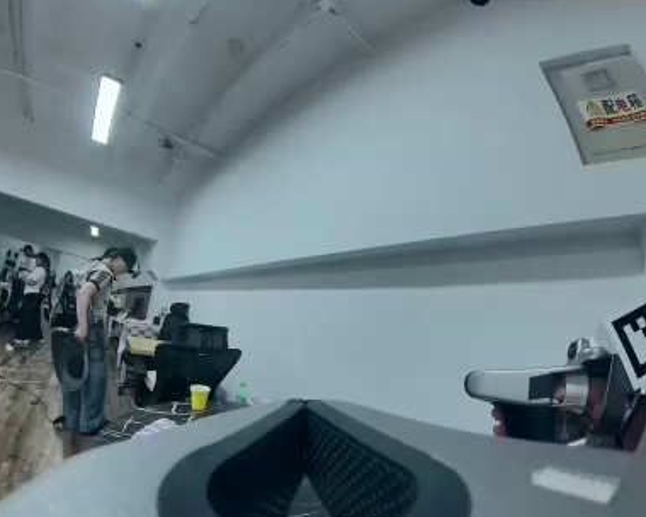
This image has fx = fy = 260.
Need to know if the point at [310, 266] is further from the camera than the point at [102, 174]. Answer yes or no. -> No.
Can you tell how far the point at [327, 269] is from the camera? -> 1.54 m.
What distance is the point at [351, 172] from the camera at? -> 1.48 m.
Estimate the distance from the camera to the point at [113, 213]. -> 3.24 m.
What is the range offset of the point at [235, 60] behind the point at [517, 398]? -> 1.88 m.
